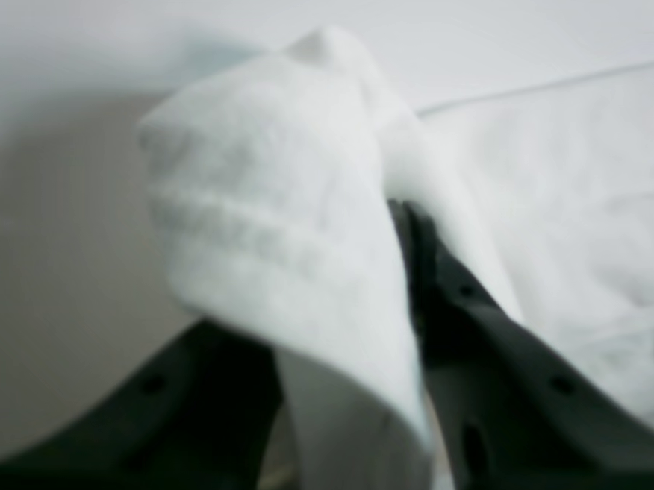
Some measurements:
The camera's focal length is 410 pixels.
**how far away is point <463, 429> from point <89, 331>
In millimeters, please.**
116mm

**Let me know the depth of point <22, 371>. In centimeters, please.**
13.0cm

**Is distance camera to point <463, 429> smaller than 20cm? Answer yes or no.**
Yes

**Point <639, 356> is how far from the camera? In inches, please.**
7.1in

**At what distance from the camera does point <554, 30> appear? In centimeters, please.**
18.1cm

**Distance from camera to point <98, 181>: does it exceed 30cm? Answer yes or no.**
No

